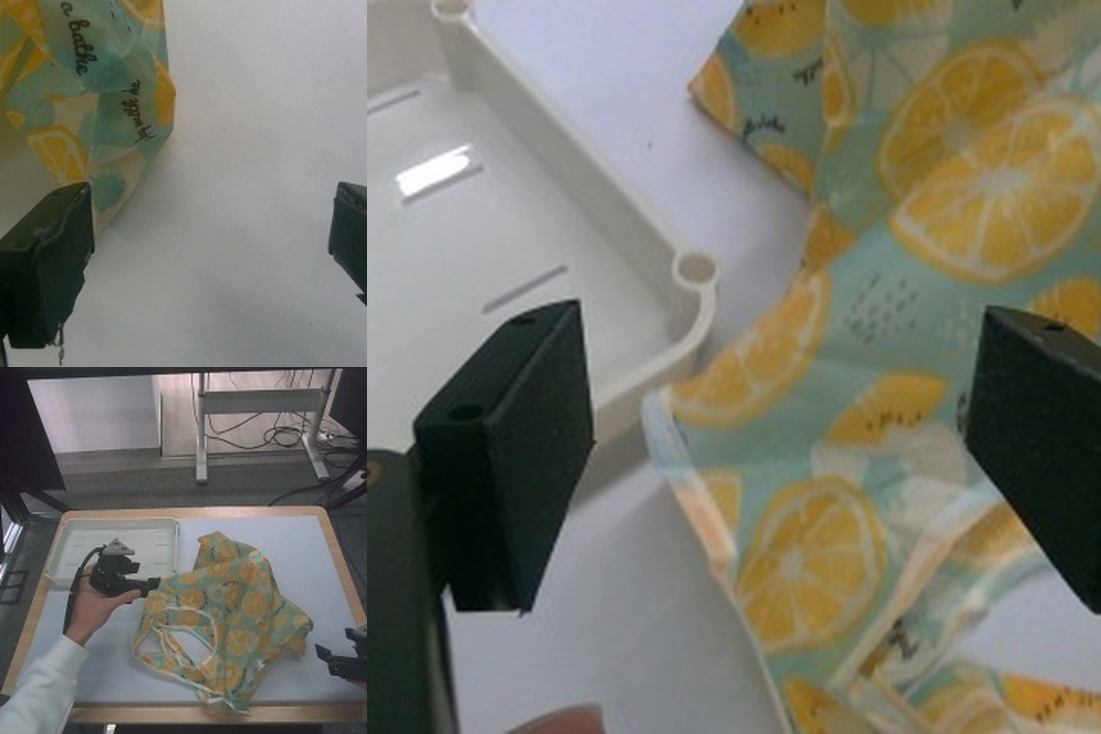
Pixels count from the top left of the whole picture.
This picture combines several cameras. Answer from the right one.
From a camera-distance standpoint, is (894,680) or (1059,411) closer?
(1059,411)

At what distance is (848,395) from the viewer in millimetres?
158

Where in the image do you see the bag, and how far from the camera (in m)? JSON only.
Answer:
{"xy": [943, 230], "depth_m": 0.155}

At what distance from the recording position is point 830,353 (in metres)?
0.155

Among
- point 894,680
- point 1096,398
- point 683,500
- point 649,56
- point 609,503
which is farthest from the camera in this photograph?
point 649,56

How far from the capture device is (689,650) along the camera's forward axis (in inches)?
7.75

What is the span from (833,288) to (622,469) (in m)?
0.104

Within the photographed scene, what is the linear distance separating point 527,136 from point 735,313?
0.381 ft

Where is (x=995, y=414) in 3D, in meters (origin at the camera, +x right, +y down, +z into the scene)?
(0.040, 0.007, 0.102)

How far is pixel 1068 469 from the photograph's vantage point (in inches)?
3.36

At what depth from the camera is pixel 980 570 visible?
0.708ft

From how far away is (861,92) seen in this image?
0.647ft

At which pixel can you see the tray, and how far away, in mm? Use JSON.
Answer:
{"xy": [692, 276], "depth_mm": 220}

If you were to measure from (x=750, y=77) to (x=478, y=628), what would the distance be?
22.1 centimetres

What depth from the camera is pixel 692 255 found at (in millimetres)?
218

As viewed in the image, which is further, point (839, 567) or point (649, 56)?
point (649, 56)

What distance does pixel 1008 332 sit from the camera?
9.9cm

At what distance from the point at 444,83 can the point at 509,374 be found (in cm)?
27.0

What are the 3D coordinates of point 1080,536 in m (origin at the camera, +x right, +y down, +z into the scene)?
(0.044, 0.021, 0.083)
